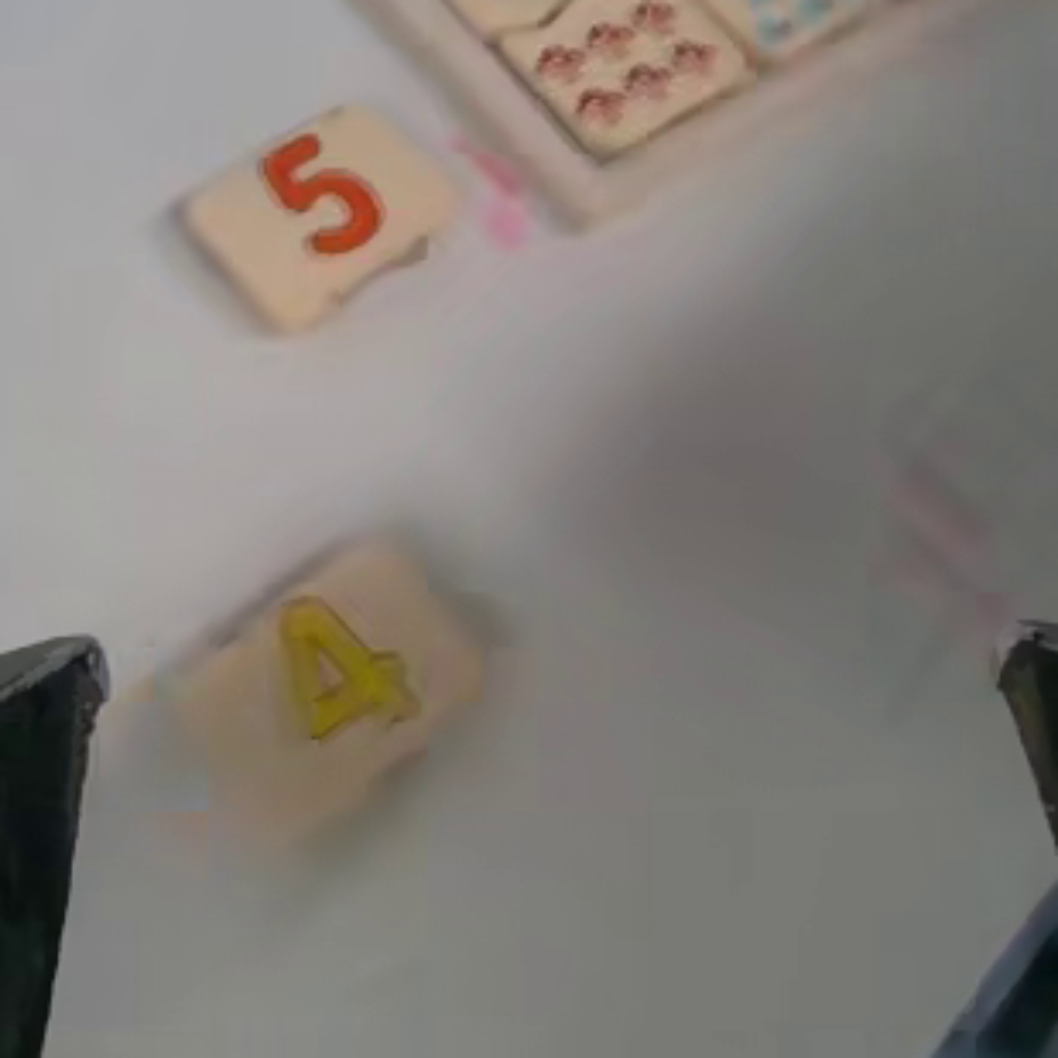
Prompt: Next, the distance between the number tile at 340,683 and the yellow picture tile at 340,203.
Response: 0.075m

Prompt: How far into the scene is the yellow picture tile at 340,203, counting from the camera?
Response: 0.205m

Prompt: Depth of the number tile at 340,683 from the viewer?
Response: 0.179m

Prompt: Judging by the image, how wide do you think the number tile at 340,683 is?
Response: 0.027m

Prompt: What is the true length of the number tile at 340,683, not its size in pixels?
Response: 0.039m

